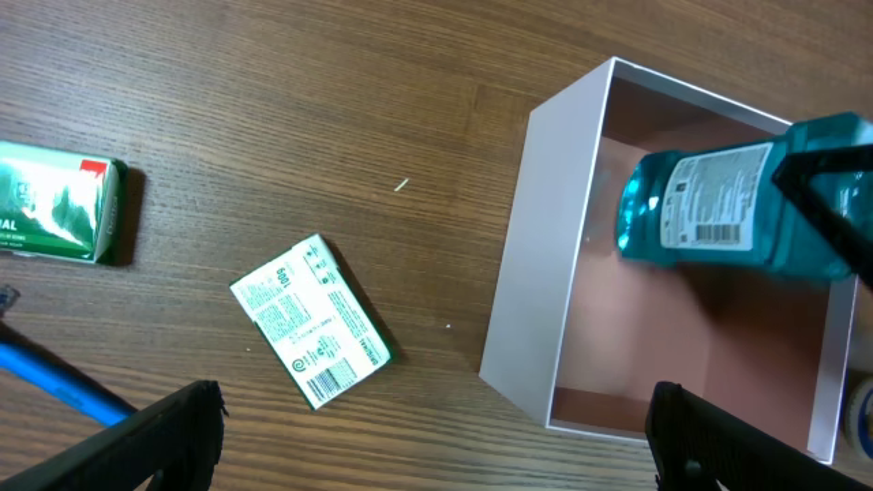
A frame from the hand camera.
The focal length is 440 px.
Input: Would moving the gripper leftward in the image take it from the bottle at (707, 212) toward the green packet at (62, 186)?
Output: yes
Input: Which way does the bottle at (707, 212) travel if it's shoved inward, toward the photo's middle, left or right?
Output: left
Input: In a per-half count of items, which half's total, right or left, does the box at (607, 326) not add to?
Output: left
